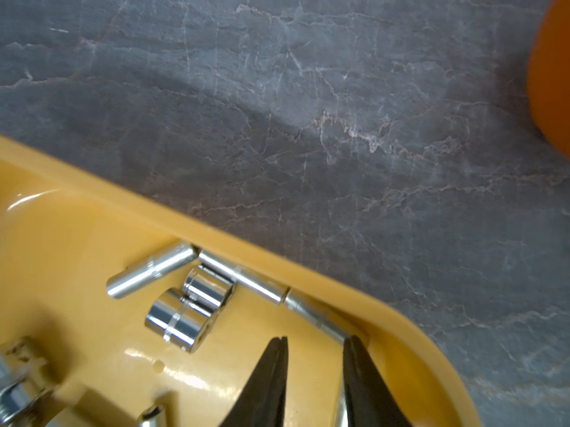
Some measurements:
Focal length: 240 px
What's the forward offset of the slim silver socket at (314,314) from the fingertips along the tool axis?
~2.1 cm
